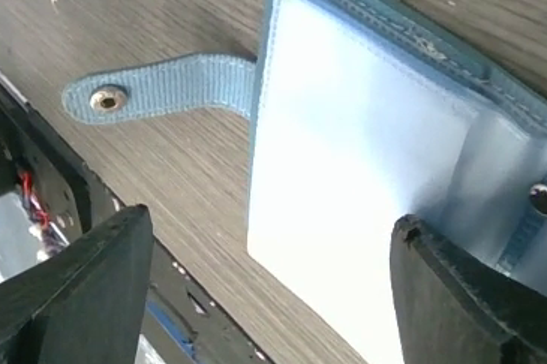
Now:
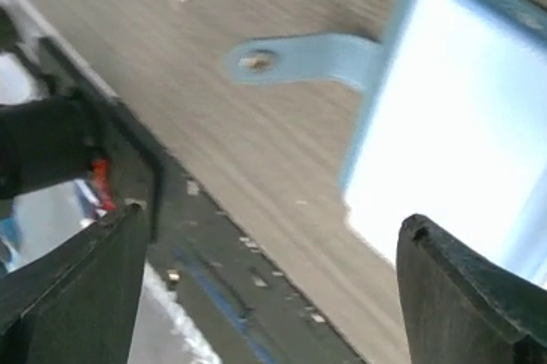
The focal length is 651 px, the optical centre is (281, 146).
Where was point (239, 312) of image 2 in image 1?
[185, 335]
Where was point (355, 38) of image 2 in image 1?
[227, 57]
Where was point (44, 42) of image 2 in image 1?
out of view
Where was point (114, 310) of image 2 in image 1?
on the gripper
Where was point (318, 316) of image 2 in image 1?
[259, 353]
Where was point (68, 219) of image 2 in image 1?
[20, 222]
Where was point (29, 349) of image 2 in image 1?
on the gripper
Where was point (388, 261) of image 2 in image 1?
[316, 308]
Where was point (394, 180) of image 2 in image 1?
[298, 234]
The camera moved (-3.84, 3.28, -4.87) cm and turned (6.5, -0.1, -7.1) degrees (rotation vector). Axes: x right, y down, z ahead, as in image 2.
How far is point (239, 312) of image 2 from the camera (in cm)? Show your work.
In image 1: (185, 335)
Lens distortion: small
Without the rotation = (185, 335) rotated by (-6.5, 0.1, 7.1) degrees = (154, 404)
Shift in y = 404 - 312 = 92 px
Pixels from centre = 404 - 146 = 258 px
Depth = (focal length * move down - pixels from centre * move ahead) / shift = (651 * 3.28 - 258 * (-4.87)) / 92 = (2135.28 - (-1256.46)) / 92 = 3391.74 / 92 = 36.9 cm
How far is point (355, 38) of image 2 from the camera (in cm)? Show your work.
In image 1: (227, 57)
Lens distortion: small
Without the rotation = (227, 57) rotated by (-6.5, 0.1, 7.1) degrees = (235, 125)
Shift in x = 235 - 355 = -120 px
Pixels from centre = 235 - 281 = -46 px
Depth = (focal length * move right - pixels from centre * move ahead) / shift = (651 * (-3.84) - (-46) * (-4.87)) / (-120) = (-2499.84 - 224.02) / (-120) = -2723.86 / (-120) = 22.7 cm
